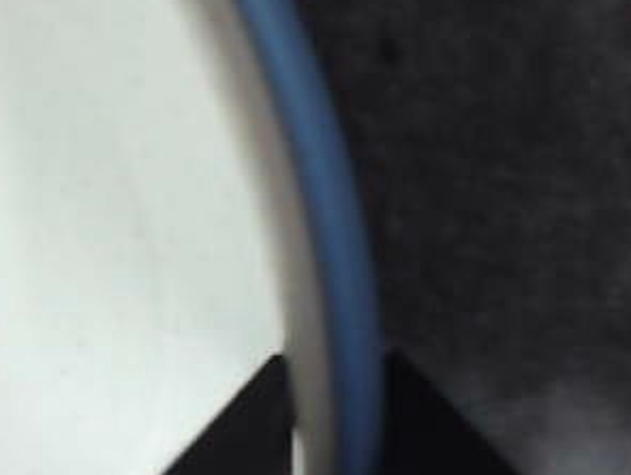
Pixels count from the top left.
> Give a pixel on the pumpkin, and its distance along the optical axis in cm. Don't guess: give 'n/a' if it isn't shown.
n/a
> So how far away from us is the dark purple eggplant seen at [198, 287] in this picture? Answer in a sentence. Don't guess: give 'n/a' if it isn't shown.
n/a
> Report the depth value at the spot at pixel [456, 232]. Answer in a sentence.
I'd estimate 12.9 cm.
